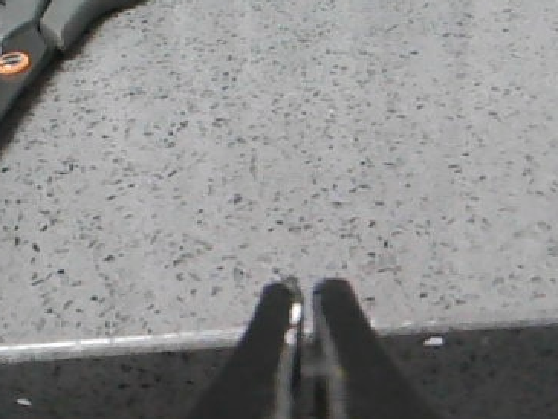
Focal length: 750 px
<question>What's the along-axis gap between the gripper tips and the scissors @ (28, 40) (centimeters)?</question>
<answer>15.0 cm along the approach axis.</answer>
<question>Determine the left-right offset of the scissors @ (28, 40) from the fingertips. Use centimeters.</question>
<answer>My estimate is 9.2 cm left.</answer>
